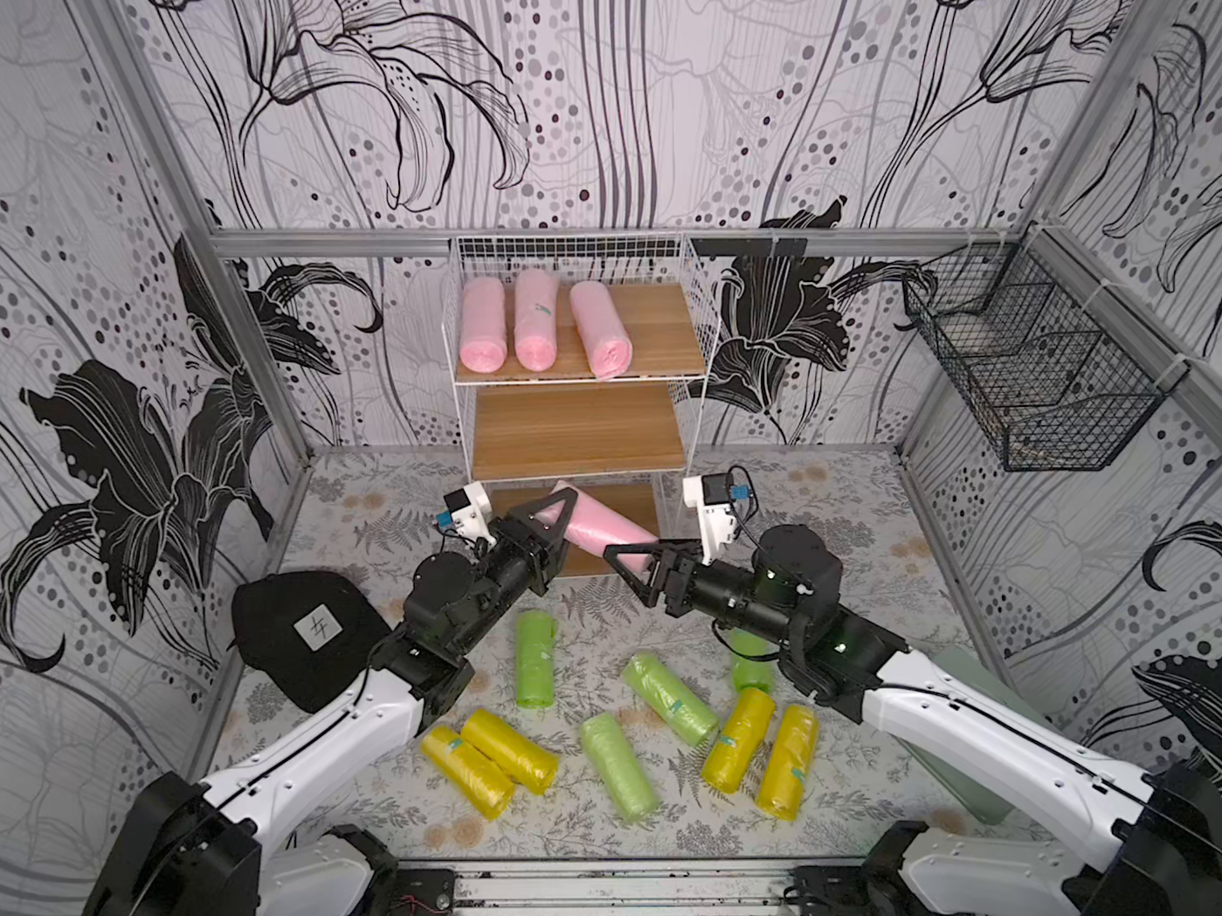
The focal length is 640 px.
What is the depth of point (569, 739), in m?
0.89
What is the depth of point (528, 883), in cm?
78.0
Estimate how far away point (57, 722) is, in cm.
70.3
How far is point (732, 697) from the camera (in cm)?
91.0
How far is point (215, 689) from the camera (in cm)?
98.7
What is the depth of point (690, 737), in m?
0.86
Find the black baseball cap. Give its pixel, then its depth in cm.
(290, 625), 91.5 cm
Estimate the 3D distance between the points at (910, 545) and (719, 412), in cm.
40.7
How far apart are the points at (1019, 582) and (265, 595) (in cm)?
114.0
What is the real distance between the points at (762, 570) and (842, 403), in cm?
76.8
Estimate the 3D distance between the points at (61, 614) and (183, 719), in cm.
29.3
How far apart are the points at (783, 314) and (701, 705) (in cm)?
64.6
